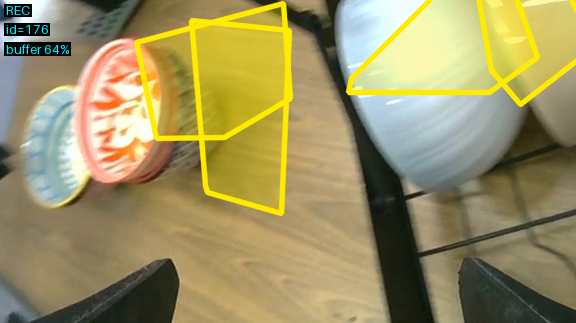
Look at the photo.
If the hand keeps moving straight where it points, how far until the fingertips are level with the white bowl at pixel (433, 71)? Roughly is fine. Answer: about 10 cm
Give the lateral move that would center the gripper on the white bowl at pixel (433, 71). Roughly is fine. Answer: right 5 cm
